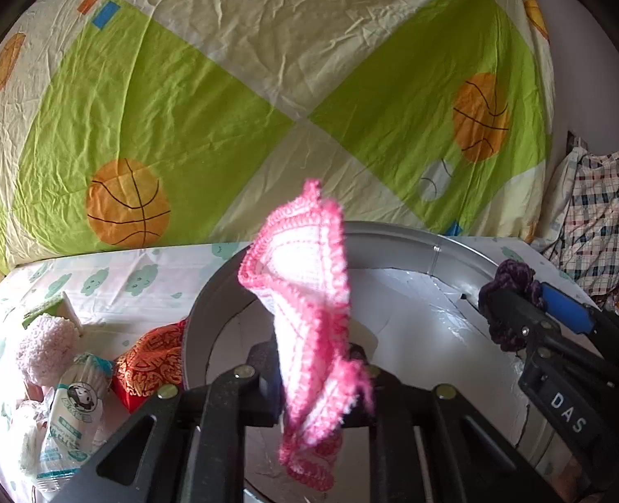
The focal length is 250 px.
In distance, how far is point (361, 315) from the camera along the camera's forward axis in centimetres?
23.0

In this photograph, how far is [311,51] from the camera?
22.2 centimetres

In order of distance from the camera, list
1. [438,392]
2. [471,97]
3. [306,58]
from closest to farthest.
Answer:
1. [438,392]
2. [306,58]
3. [471,97]

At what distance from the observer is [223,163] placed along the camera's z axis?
0.285 meters

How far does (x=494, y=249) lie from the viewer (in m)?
0.363

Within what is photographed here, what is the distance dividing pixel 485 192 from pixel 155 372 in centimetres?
51.3

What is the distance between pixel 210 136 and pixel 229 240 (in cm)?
15.9

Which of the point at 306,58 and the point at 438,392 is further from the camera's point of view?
the point at 306,58

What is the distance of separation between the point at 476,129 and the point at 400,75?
15.6 cm

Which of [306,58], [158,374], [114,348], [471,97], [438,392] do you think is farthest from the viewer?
[471,97]

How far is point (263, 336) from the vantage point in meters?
0.201

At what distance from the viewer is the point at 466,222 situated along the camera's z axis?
1.283ft

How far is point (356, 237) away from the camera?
271 millimetres

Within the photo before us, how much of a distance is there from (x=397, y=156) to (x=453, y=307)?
0.221m

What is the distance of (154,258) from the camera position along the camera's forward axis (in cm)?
31.7

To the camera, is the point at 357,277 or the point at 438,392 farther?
the point at 357,277

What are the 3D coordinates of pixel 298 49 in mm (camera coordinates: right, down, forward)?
(-12, -233, 219)

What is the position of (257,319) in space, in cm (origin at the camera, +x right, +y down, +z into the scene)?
(-4.7, 6.1, 21.7)

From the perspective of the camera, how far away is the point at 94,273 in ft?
0.924

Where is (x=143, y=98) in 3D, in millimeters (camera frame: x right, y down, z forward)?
(-195, -185, 207)

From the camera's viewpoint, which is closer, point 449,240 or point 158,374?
point 158,374

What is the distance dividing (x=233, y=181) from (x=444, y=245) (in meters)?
0.267

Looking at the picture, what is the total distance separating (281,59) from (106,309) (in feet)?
1.167
